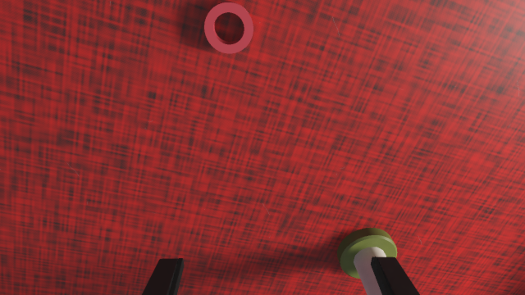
planar gripper move to the roll of tape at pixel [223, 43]: Left by 4.3 centimeters and up by 2.6 centimeters.
fingertip distance (pixel [471, 143]): 44.5 centimeters.
pixel [251, 127] vs pixel [345, 257] nearest fingers: Pixel [251, 127].
the roll of tape approach-axis distance ahead of gripper: 27.8 centimeters.
